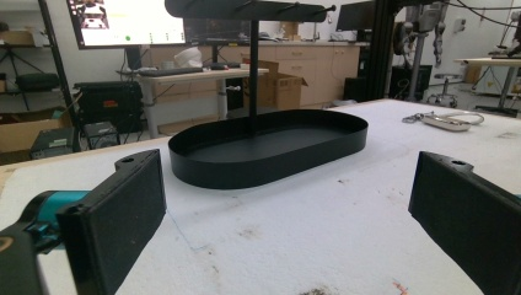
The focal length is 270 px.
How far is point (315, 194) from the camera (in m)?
0.264
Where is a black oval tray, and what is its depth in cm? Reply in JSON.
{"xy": [226, 156], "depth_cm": 35.5}
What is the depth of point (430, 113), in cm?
54.5
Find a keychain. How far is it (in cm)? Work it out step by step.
Position in the image: (441, 121)
Opposite edges: (402, 121), (483, 121)
Apparent span = 483 - 402 = 81 px
True span: about 15.1 cm
Distance = focal length * true span / apparent span = 270 * 15.1 / 81 = 50.3 cm
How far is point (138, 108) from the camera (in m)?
2.388
